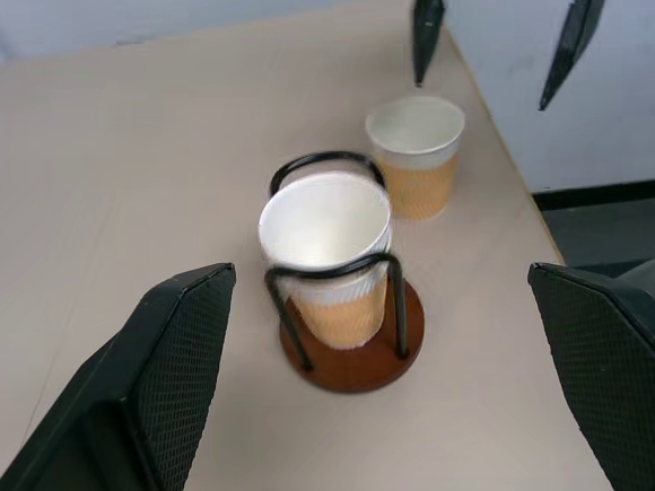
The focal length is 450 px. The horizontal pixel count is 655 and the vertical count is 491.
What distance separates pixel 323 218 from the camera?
0.866 feet

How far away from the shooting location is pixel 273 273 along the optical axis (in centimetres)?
22.7

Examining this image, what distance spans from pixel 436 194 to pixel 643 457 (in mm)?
298

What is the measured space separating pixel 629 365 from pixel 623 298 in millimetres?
11

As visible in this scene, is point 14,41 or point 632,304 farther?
point 14,41

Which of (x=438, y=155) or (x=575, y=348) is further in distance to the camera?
(x=438, y=155)

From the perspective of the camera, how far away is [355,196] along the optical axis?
26.2 cm

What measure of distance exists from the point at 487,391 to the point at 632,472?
0.750 ft

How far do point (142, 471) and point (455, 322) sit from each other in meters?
0.28

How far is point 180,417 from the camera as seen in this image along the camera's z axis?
72 mm

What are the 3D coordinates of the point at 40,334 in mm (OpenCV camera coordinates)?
(-232, 72, 360)

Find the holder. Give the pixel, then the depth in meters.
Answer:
(361,367), 0.295 meters

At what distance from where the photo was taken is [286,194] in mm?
263

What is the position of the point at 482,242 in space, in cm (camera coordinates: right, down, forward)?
(12.4, -0.3, 35.5)

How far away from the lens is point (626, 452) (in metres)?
0.07

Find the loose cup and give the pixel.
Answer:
[415,158]

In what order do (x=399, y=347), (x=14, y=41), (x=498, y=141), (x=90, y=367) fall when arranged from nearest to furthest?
(x=90, y=367) < (x=399, y=347) < (x=498, y=141) < (x=14, y=41)

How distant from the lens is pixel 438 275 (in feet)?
1.12

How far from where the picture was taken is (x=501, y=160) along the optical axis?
40.4cm
